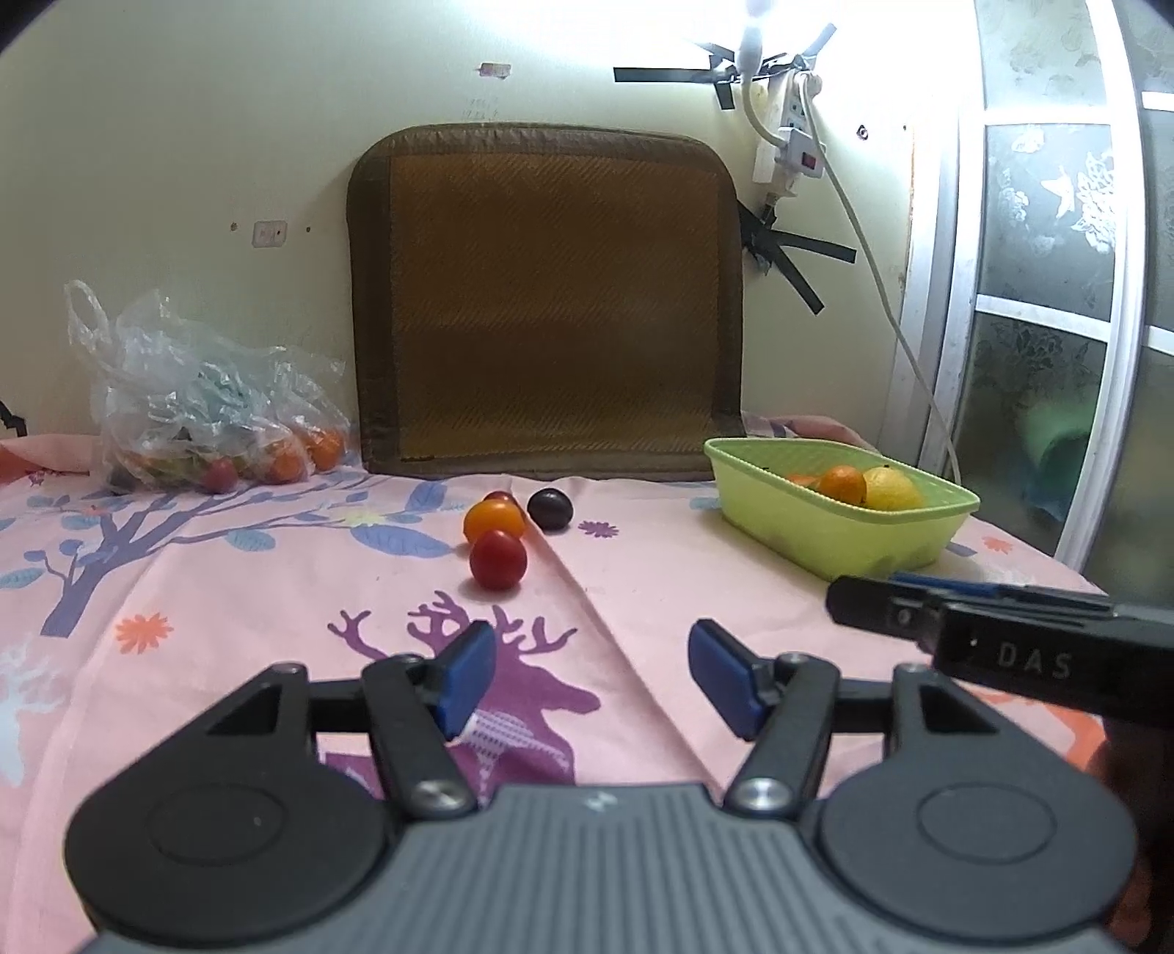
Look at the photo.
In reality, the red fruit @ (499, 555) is 1.1 inches wide.
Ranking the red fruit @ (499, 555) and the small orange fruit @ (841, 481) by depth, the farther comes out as the small orange fruit.
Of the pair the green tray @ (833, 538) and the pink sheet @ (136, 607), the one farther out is the green tray.
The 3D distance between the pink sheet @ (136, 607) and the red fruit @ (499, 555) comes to 7.6 inches.
